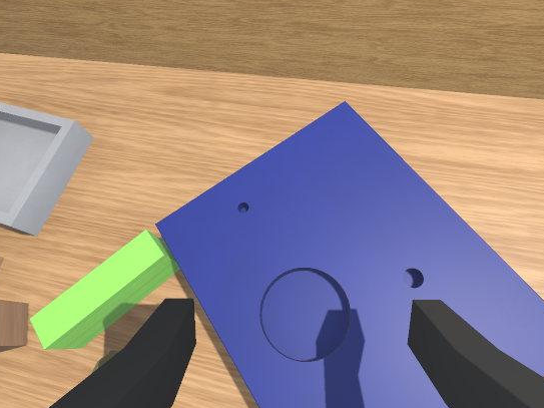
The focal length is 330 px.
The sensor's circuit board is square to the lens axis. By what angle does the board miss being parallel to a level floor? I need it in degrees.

24

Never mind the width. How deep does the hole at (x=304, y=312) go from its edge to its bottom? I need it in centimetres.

0.8

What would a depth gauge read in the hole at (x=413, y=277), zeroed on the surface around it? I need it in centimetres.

0.8

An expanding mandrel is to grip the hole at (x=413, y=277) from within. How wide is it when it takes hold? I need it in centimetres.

1.0

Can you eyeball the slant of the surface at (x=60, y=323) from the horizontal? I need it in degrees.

0

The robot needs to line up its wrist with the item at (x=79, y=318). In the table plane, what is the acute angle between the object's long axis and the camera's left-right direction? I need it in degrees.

39

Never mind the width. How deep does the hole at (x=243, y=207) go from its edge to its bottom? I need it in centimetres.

0.7

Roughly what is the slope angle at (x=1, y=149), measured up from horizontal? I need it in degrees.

0

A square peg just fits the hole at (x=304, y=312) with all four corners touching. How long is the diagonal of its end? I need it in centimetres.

4.4

